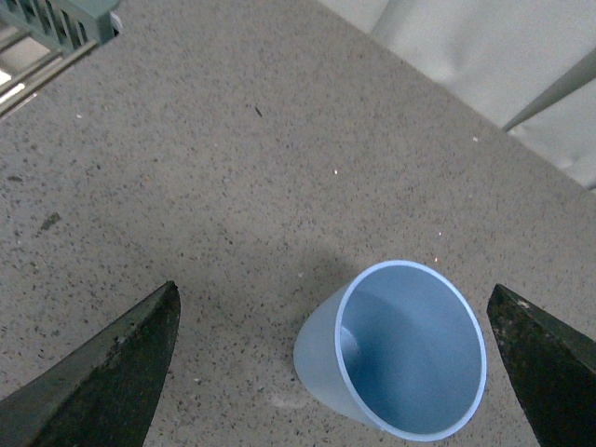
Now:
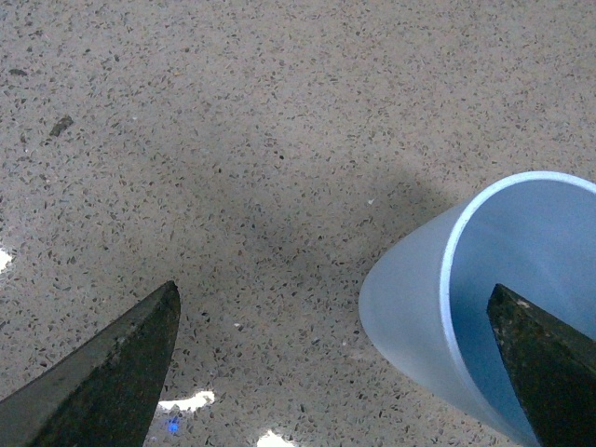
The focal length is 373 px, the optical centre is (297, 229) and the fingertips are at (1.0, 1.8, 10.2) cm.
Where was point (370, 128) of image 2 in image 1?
[298, 218]
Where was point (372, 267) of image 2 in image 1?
[302, 326]
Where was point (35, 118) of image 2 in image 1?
[28, 216]
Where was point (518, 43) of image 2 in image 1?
[404, 153]
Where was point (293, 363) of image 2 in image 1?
[243, 409]
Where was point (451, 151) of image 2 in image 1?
[359, 234]
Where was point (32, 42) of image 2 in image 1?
[27, 154]
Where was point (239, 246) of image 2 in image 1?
[198, 314]
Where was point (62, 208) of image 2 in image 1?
[49, 289]
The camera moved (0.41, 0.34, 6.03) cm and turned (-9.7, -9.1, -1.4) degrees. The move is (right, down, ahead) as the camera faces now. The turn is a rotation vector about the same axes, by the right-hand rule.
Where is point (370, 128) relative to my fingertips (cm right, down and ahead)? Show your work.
Match in image 1: (298, 218)
Lens distortion: small
With the camera's turn undone = (298, 218) rotated by (9.7, 9.1, 1.4) degrees = (360, 154)
Shift in y = 154 - 128 = 26 px
Pixels from centre = 154 - 229 = -75 px
Depth = (focal length * move down - pixels from centre * move ahead) / shift = (373 * 0.34 - (-75) * 6.03) / 26 = (126.82 - (-452.25)) / 26 = 579.07 / 26 = 22.3 cm
Right of the camera = (x - centre x) * depth / focal length = (370 - 297) * 22.3 / 373 = 4.4 cm
Down from the camera = (y - centre y) * depth / focal length = (128 - 229) * 22.3 / 373 = -6.0 cm
Offset = (right, down, depth) - fingertips = (4.4, -6.0, 22.3) - (1.0, 1.8, 10.2) = (3.4, -7.8, 12.1) cm
Would the fingertips close on that exact spot? no
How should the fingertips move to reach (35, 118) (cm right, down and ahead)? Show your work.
Match in image 1: (28, 216)
Lens distortion: small
With the camera's turn undone = (28, 216) rotated by (9.7, 9.1, 1.4) degrees = (106, 150)
Shift in x = 106 - 35 = 71 px
Pixels from centre = 106 - 297 = -191 px
Depth = (focal length * move right - pixels from centre * move ahead) / shift = (373 * 0.41 - (-191) * 6.03) / 71 = (152.93 - (-1151.73)) / 71 = 1304.66 / 71 = 18.4 cm
Right of the camera: about -13.1 cm
Down from the camera: about -5.5 cm
Offset = (right, down, depth) - fingertips = (-13.1, -5.5, 18.4) - (1.0, 1.8, 10.2) = (-14.1, -7.3, 8.2) cm
Would the fingertips close on that exact spot? no
